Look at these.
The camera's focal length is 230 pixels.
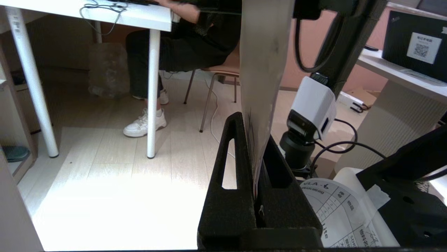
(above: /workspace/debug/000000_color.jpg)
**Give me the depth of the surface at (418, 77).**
76.7 centimeters

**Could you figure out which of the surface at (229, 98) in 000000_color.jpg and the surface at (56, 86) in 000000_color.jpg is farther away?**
the surface at (229, 98) in 000000_color.jpg

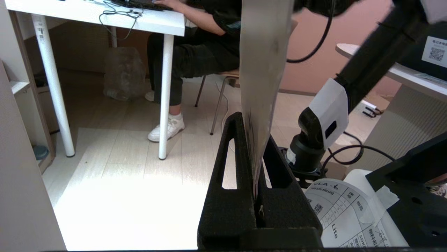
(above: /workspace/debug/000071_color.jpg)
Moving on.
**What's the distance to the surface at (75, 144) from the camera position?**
126.8 centimeters

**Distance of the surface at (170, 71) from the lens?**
102.3 centimeters

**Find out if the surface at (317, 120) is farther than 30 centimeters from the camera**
yes

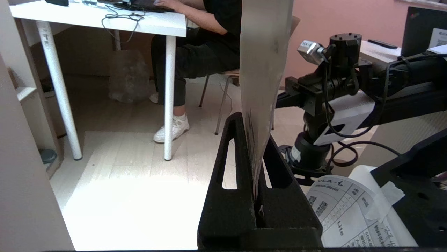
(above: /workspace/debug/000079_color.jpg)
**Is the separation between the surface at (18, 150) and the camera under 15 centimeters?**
no

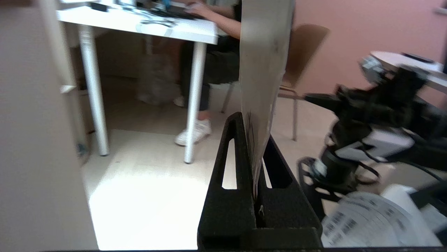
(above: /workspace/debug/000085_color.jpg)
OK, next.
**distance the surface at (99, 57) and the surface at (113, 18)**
141.0 centimeters

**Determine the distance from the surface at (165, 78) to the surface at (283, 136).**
101.7 centimeters

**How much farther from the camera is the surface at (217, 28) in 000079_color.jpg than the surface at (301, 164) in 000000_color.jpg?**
63.7 centimeters

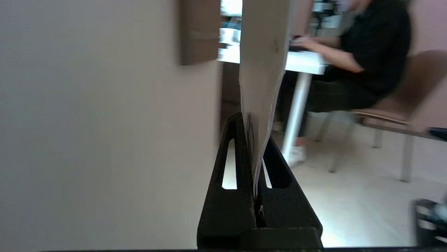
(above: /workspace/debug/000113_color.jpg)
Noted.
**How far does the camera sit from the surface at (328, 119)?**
210.7 centimeters

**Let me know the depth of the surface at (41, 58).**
16.5 centimeters

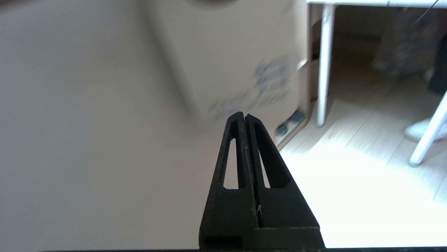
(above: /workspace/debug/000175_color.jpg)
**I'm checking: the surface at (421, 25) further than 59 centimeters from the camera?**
yes

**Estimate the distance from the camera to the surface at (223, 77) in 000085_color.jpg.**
124.4 centimeters

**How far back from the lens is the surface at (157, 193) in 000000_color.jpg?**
109.8 centimeters

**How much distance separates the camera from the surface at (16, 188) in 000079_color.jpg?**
29.0 centimeters

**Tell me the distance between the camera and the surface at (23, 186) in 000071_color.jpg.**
30.9 centimeters

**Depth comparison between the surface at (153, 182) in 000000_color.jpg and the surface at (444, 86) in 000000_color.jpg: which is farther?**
the surface at (153, 182) in 000000_color.jpg

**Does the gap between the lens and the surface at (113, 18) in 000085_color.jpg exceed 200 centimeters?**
no

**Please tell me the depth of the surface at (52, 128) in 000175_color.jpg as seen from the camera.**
18.8 centimeters

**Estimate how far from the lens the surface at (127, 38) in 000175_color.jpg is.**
18.3 centimeters

